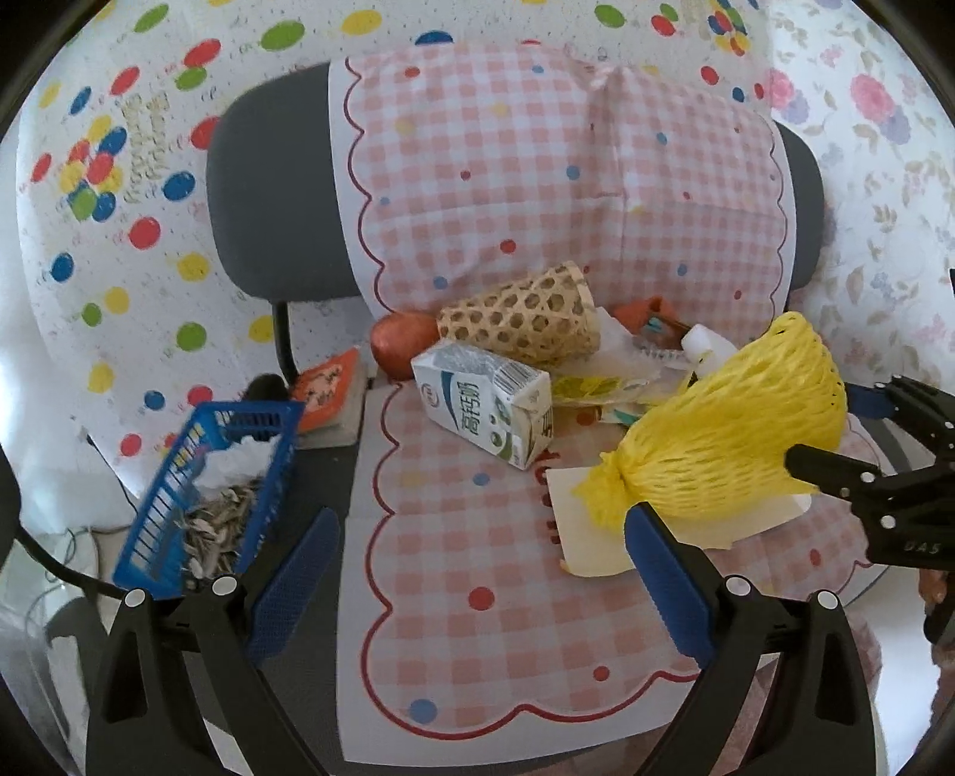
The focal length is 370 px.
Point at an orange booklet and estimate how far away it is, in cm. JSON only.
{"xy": [323, 386], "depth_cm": 33.0}
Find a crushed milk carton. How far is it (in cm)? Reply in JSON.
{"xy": [485, 397], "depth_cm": 25.0}
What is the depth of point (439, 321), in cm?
32.5
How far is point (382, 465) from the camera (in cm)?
28.5
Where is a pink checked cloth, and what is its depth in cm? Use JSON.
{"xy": [482, 168], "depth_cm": 29.0}
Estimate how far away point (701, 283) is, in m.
0.386
